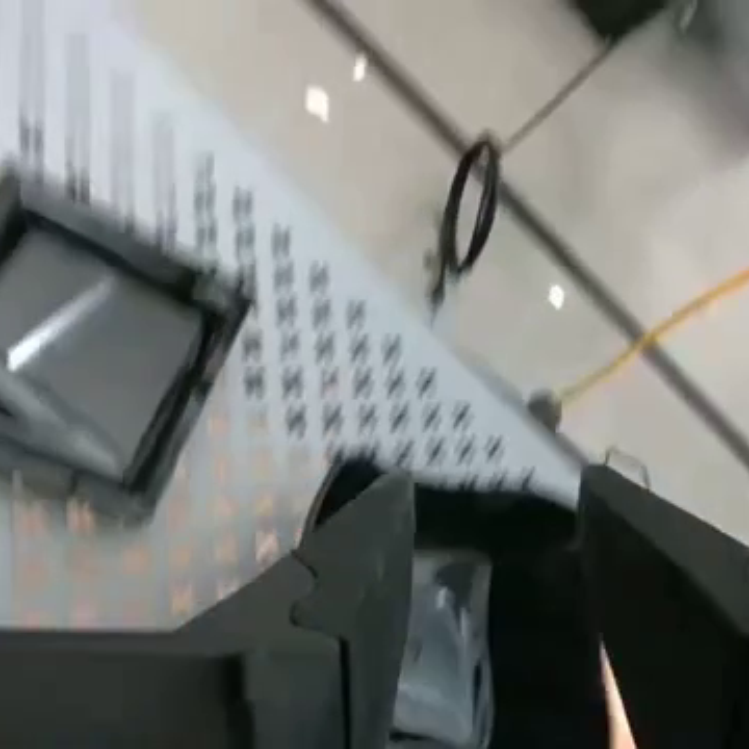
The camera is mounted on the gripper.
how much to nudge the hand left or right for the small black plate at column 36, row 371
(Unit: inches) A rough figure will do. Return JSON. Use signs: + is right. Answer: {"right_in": -4}
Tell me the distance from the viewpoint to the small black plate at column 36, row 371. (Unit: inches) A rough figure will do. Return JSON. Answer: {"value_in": 6}
